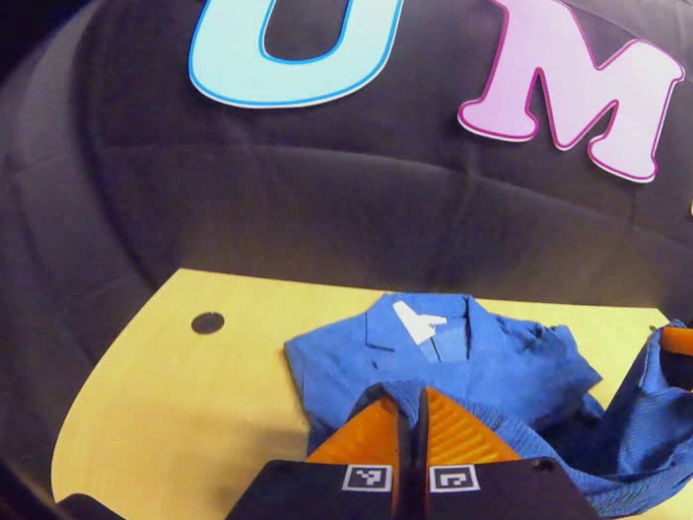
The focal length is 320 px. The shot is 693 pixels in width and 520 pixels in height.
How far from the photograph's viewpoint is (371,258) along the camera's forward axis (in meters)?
0.491

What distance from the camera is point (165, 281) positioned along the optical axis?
0.584 metres

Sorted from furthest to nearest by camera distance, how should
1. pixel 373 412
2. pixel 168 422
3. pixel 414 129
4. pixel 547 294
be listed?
pixel 547 294, pixel 414 129, pixel 168 422, pixel 373 412

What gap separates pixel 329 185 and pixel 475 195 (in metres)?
0.206

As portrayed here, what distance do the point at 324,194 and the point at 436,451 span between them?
0.403 m

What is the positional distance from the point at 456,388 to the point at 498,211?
0.947 feet

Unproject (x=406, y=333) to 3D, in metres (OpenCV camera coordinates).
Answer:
(0.081, 0.115, 0.418)

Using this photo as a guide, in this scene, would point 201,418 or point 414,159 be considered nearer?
point 201,418

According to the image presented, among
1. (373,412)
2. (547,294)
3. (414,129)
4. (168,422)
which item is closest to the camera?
(373,412)

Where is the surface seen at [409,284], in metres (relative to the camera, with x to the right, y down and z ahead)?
(0.104, 0.046, 0.513)

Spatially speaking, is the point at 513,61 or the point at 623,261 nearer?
the point at 513,61

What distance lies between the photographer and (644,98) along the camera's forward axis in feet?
0.856

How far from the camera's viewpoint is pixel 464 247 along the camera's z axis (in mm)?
461

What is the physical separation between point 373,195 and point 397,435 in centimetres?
37.9

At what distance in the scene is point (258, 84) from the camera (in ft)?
1.146

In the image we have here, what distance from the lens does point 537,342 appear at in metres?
0.367

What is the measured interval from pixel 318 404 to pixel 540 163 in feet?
1.465

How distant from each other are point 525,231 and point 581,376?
0.864 ft

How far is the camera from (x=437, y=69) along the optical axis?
1.060 feet

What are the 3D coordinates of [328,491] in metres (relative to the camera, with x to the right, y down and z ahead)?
(-0.008, 0.066, 0.060)

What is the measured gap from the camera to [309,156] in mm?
408

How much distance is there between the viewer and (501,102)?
0.325m

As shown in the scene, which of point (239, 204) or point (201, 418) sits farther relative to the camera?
point (239, 204)
